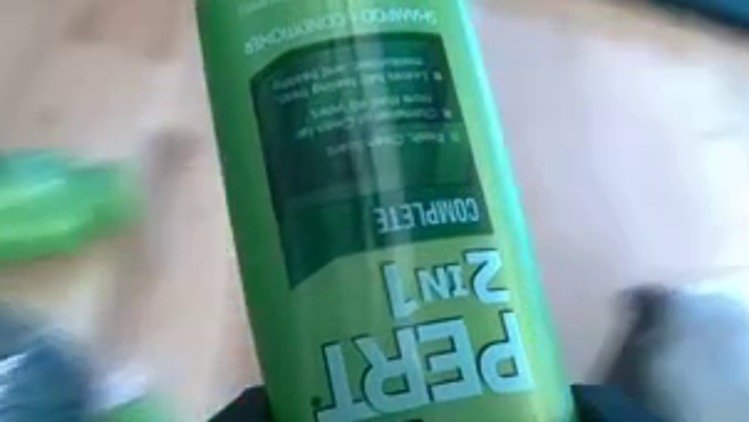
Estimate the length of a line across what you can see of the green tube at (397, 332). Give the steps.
Physical span: about 3.5 cm
Opposite edges: (259, 356), (545, 307)
Span in pixels = sqrt((545 - 259)^2 + (356 - 307)^2) = 290 px
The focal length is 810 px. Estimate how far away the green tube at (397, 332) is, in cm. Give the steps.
Depth = focal length * physical span / span in pixels = 810 * 3.5 / 290 = 9.8 cm
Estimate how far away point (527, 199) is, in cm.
37.3
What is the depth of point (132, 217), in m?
0.298
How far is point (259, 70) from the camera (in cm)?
10.3
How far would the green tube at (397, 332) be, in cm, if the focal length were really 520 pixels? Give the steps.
Depth = focal length * physical span / span in pixels = 520 * 3.5 / 290 = 6.3 cm
